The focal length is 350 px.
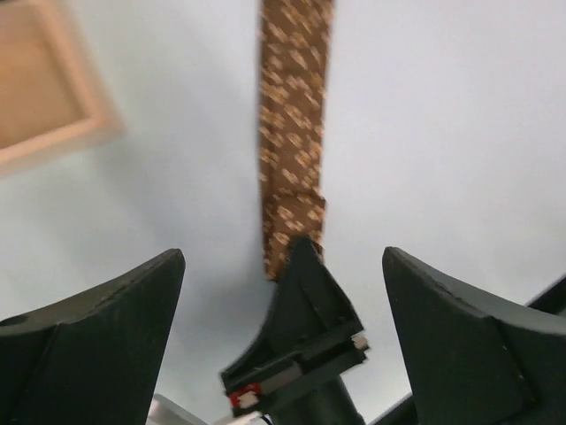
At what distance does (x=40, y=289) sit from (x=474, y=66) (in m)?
0.421

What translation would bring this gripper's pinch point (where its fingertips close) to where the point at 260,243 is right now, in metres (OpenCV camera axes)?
(-0.020, 0.007, 0.147)

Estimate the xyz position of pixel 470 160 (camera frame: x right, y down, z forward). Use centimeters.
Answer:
(17.5, -5.2, 32.6)

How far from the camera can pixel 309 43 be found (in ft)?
0.923

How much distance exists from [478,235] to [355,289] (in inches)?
5.32

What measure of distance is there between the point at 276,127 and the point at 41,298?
234mm

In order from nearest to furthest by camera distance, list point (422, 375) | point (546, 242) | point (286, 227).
point (422, 375) < point (286, 227) < point (546, 242)

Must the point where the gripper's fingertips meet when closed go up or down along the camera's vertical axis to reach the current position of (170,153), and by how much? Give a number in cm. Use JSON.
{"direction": "up", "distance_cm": 6.7}

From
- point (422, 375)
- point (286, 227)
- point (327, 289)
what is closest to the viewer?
point (422, 375)

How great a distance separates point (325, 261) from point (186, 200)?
0.131 m

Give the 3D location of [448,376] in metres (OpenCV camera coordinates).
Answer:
(0.043, 0.043, 0.091)

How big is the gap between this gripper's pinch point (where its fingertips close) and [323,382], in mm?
107

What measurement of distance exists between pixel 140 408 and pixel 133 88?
0.235m

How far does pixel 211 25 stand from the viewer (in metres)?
0.268

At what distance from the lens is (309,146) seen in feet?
0.959

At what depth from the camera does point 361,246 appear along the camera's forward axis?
1.029 ft

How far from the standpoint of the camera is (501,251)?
13.61 inches

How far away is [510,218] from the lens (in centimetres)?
34.3

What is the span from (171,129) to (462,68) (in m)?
0.264

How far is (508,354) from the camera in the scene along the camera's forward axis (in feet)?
0.217

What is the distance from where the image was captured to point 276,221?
28.7 centimetres

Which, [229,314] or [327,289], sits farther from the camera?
[229,314]

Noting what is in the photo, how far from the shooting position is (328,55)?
0.945 ft

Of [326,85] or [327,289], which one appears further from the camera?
[326,85]

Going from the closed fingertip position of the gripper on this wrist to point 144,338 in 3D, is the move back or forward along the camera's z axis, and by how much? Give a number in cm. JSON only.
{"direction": "back", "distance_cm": 4.0}

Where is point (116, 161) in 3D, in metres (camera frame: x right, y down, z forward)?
(-0.133, -0.042, 0.269)
